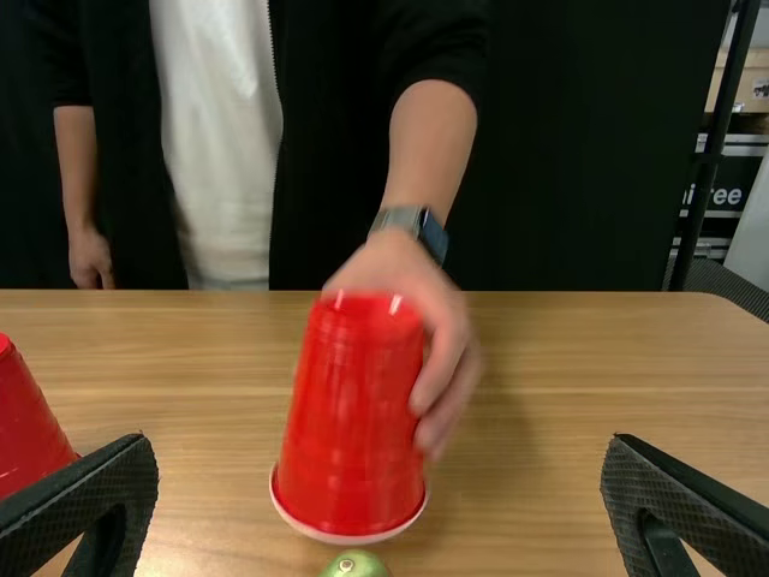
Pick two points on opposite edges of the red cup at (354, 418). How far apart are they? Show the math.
True size ≈ 7.1 cm
Opposite edges: (288, 418), (416, 418)
Size in pixels = 416 - 288 = 128 px
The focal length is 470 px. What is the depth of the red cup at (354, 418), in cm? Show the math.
Distance = focal length × true size / size in pixels = 470 × 7.1 / 128 = 26.1 cm
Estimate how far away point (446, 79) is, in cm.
43.4
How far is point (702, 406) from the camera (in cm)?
40.7
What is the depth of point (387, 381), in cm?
24.2
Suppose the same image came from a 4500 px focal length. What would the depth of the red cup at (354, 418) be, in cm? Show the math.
Distance = focal length × true size / size in pixels = 4500 × 7.1 / 128 = 249.6 cm
